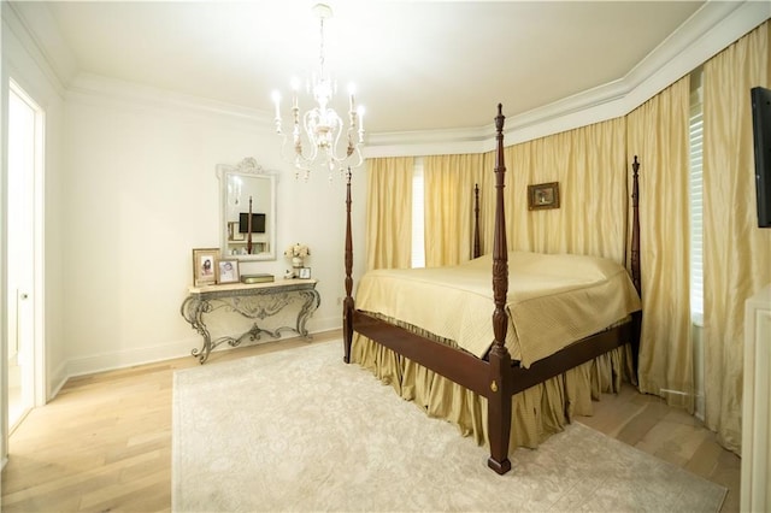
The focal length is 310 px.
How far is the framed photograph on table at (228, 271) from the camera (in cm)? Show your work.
Edges: (228, 258), (228, 283)
Real size ≈ 26.7 cm
Size in pixels = 283 − 258 = 25 px
Depth = focal length × real size ÷ size in pixels = 310 × 26.7 ÷ 25 = 331.1 cm
